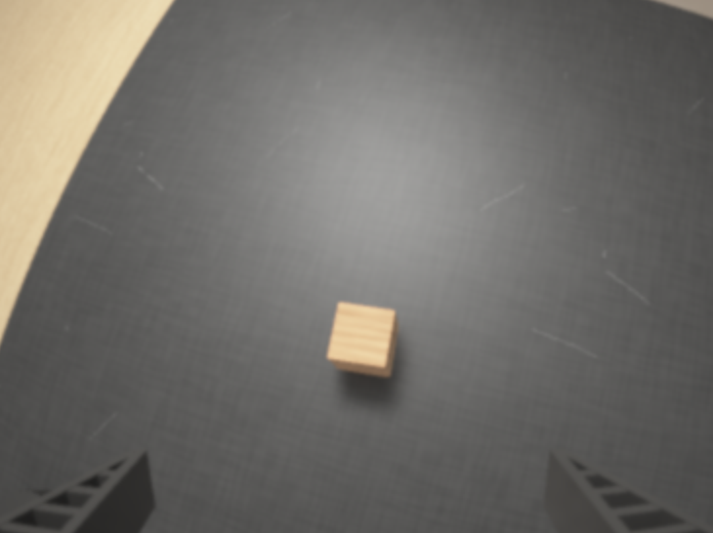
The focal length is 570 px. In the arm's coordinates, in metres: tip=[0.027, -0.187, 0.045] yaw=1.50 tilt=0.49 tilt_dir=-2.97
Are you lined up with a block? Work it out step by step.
Block: at (364, 338)
Going straight down, the gripper lands at: (394, 481)
Error right in the picture ~ -0.011 m
Error up in the picture ~ 0.063 m
Picture right, in the arm's axes = (cos(yaw), sin(yaw)) = (cos(1.50), sin(1.50)) = (0.071, 0.997)
Picture up, in the arm's axes = (-sin(yaw), cos(yaw)) = (-0.997, 0.071)
Move = error right * picture right + error up * picture up = -0.011 * (0.071, 0.997) + 0.063 * (-0.997, 0.071) = (-0.064, -0.006) m
Target = tip + move = (0.027, -0.187) + (-0.064, -0.006) = (-0.037, -0.193) m
Distance to move = sqrt((-0.064)**2 + (-0.006)**2) = 0.064 m
Lined up (within 0.02 m)? 0.064 >= 0.02, so no
